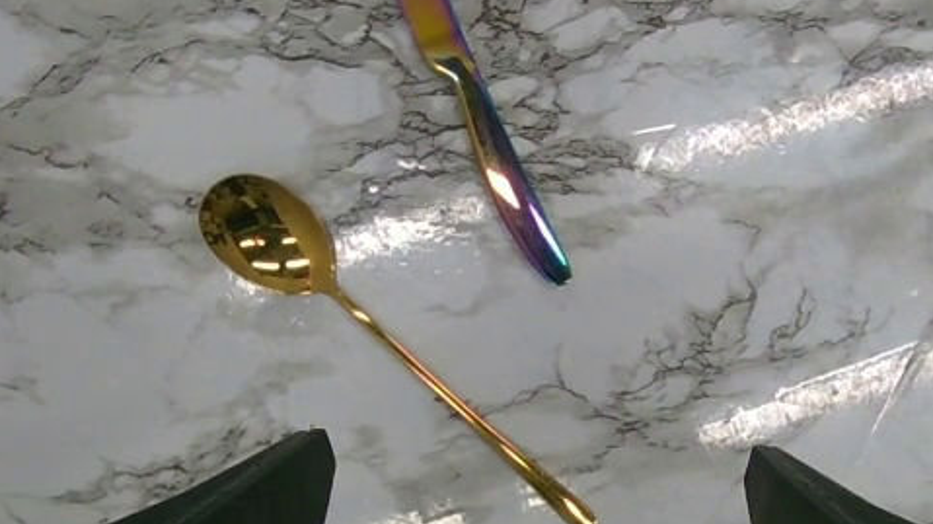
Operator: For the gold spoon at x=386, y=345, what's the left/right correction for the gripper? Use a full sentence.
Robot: The horizontal offset in the image from the tool tip to the gold spoon at x=386, y=345 is 6.9cm to the left.
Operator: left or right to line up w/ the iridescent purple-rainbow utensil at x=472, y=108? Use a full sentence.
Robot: The iridescent purple-rainbow utensil at x=472, y=108 lies to the gripper's left.
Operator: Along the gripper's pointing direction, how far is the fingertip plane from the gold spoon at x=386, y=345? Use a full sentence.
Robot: Along the gripper's pointing direction, the gold spoon at x=386, y=345 lies ahead of the fingertips by 13.3cm.
